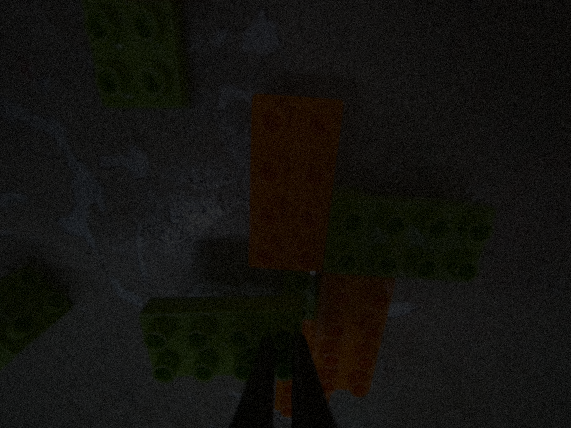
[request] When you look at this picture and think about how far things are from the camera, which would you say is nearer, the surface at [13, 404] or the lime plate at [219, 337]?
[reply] Between the lime plate at [219, 337] and the surface at [13, 404], the nearer to the camera turns out to be the lime plate at [219, 337].
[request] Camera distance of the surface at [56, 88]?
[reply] The camera is separated from the surface at [56, 88] by 9.9 centimeters.
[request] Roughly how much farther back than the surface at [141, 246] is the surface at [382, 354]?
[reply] Relative to the camera, the surface at [382, 354] is deeper than the surface at [141, 246] by 2.2 centimeters.
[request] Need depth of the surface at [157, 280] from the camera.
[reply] From where the picture was taken, the surface at [157, 280] is about 12.8 centimeters away.
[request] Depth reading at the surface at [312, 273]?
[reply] In this image, the depth of the surface at [312, 273] is roughly 11.4 centimeters.
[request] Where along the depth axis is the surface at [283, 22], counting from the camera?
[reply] In this image, the depth of the surface at [283, 22] is roughly 9.2 centimeters.
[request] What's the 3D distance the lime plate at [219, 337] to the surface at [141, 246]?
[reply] Between the lime plate at [219, 337] and the surface at [141, 246], the distance is 6.2 centimeters.
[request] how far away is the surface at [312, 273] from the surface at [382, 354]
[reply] The surface at [312, 273] lies at a distance from the surface at [382, 354] of about 7.4 centimeters.
